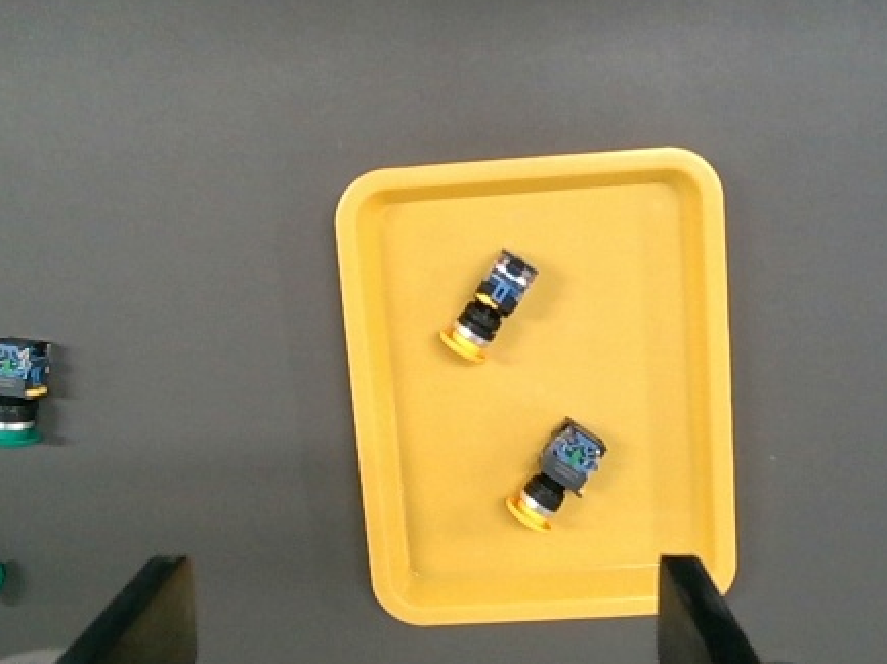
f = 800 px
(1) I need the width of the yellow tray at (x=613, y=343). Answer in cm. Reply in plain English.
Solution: The width of the yellow tray at (x=613, y=343) is 26.6 centimeters.
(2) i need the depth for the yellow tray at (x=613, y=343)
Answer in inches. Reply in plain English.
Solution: Looking through the camera, the yellow tray at (x=613, y=343) is about 22.9 inches away.
